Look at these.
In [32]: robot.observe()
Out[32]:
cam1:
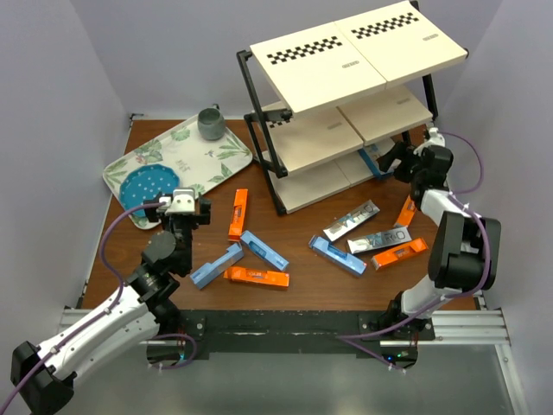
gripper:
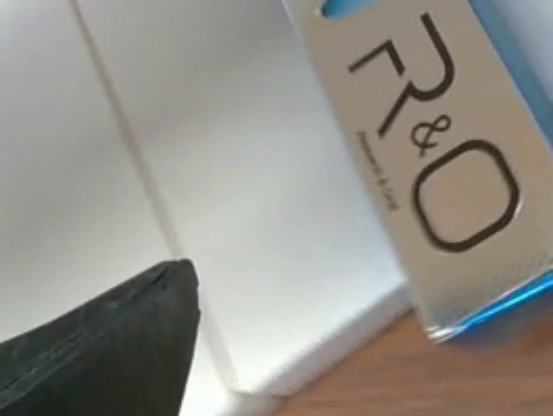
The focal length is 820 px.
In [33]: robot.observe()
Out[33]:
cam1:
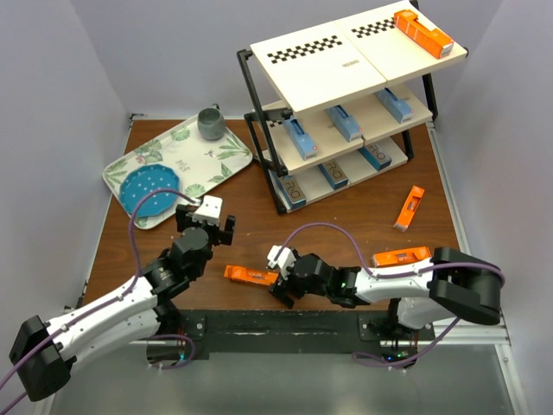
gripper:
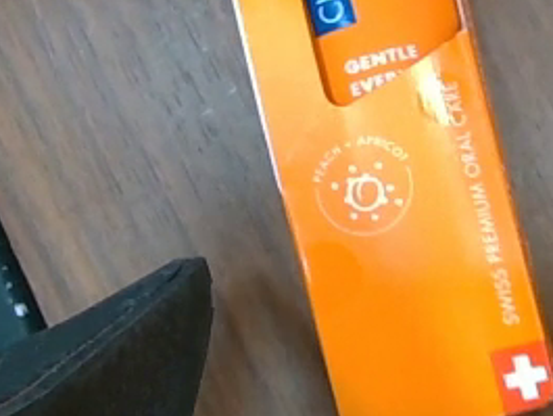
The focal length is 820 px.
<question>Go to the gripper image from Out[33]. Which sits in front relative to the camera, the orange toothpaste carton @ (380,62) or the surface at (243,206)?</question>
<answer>The orange toothpaste carton @ (380,62)</answer>
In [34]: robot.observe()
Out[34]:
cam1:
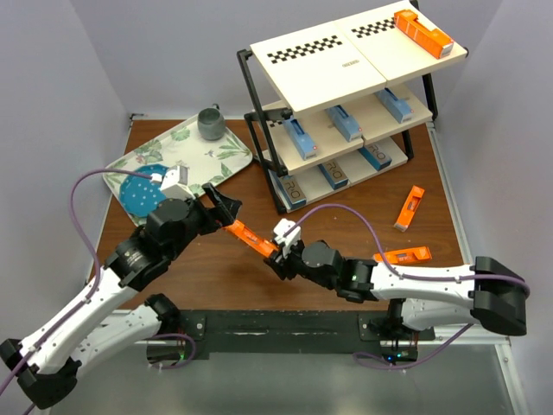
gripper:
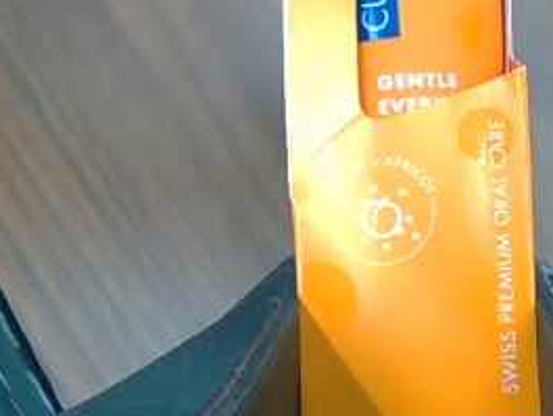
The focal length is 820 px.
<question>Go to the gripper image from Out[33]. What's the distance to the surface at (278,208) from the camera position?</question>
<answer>About 17.0 centimeters</answer>
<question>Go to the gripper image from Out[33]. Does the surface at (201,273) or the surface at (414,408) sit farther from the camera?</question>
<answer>The surface at (201,273)</answer>
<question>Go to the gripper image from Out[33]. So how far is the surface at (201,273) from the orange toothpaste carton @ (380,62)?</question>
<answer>About 5.0 centimeters</answer>
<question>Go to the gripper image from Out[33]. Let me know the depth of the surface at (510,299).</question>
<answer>About 12.8 centimeters</answer>
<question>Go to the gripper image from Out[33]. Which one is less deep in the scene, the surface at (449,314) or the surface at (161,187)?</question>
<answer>The surface at (449,314)</answer>
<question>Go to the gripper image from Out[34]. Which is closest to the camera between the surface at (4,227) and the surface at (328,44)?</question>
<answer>The surface at (328,44)</answer>
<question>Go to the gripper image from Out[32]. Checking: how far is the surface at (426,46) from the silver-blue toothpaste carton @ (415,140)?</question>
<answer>About 2.4 centimeters</answer>
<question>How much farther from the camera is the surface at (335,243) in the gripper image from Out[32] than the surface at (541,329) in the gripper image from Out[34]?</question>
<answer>14.2 centimeters</answer>
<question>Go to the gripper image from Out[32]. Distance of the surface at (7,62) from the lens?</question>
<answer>About 36.1 centimeters</answer>
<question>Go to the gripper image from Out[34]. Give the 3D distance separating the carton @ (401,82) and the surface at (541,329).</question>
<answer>About 4.2 centimeters</answer>
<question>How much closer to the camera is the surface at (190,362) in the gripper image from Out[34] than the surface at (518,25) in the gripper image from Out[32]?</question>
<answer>13.1 centimeters</answer>
